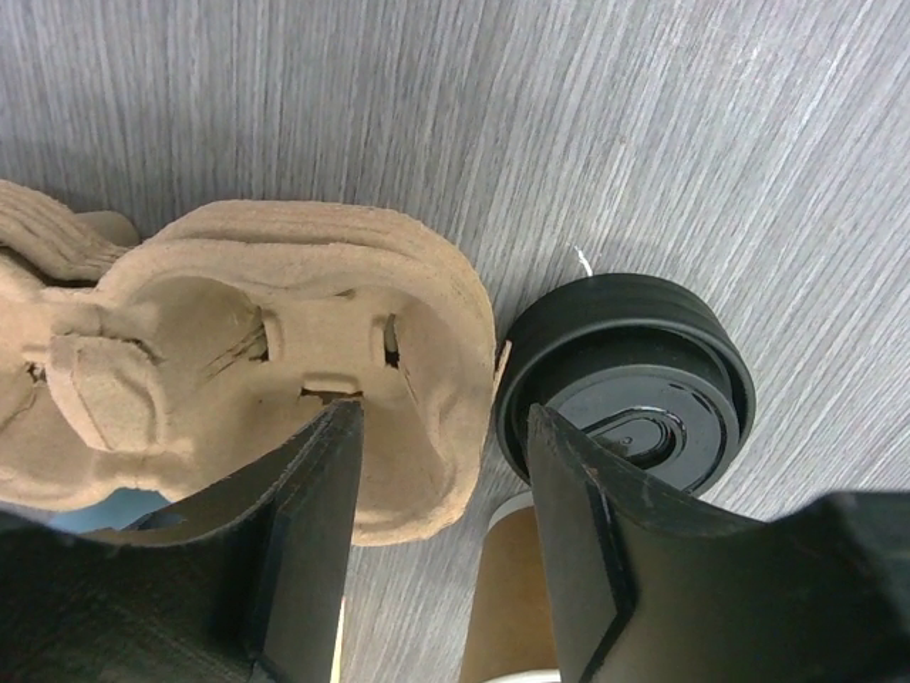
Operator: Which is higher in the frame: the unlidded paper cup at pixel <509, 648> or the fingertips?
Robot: The fingertips are higher in the frame.
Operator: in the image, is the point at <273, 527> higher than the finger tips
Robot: No.
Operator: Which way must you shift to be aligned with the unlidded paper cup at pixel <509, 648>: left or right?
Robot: The answer is right.
